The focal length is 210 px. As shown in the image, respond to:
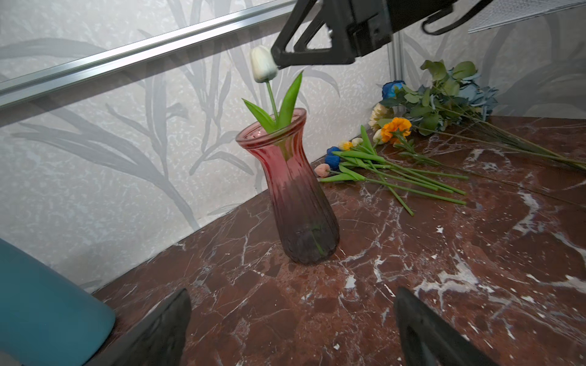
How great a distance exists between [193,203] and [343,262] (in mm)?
436

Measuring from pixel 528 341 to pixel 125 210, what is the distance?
0.71m

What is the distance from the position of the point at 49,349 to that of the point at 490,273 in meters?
0.61

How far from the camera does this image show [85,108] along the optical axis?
423 millimetres

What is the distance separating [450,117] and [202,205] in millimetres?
693

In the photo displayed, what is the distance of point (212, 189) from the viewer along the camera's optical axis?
584mm

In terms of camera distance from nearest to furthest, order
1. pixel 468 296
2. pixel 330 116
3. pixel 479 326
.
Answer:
pixel 479 326
pixel 468 296
pixel 330 116

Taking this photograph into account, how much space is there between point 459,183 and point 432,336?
1.337 feet

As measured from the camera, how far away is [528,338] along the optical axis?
0.634 ft

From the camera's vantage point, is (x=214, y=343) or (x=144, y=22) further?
(x=144, y=22)

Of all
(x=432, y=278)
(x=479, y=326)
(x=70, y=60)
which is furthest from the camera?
(x=70, y=60)

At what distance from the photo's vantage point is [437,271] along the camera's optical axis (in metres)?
0.27

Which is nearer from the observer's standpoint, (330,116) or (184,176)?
(184,176)

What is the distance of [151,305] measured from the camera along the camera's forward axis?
386 millimetres

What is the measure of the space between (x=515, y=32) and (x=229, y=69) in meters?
0.68

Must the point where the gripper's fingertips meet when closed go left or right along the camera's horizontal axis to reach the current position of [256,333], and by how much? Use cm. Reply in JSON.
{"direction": "left", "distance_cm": 4.7}

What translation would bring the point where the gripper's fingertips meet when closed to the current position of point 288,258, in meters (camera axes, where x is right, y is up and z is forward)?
(-0.006, -0.078, 0.276)

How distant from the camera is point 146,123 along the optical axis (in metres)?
0.48

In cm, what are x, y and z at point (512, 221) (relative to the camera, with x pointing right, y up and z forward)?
(30.9, -5.2, 28.7)

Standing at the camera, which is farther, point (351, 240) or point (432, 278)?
point (351, 240)

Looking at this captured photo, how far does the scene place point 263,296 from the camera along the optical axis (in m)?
0.33

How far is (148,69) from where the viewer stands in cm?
45.1

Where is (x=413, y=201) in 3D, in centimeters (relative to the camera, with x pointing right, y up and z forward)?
(22.4, -3.4, 37.8)

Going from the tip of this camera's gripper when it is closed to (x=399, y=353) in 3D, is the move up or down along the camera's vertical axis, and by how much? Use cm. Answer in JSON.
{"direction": "down", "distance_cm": 11.7}

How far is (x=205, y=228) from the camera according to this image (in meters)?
0.54

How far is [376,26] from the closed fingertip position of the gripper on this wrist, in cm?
17.6

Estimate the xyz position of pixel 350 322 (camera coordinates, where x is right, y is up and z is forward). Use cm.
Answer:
(7.2, -16.2, 25.3)
